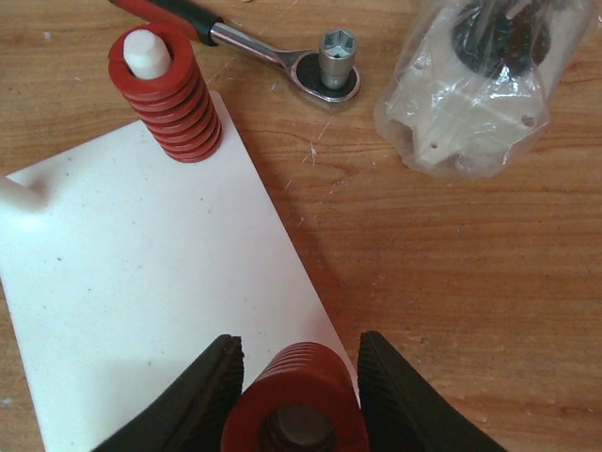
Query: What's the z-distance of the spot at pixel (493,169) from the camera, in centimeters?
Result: 15.4 centimeters from the camera.
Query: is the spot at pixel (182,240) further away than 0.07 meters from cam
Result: yes
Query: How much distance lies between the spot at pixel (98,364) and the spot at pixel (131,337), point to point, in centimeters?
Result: My estimate is 1.6 centimeters.
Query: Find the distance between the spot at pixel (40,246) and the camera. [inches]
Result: I'd estimate 6.3 inches.
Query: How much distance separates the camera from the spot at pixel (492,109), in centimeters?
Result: Approximately 14.4 centimeters.
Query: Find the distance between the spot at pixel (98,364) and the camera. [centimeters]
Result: 14.6 centimeters or so.
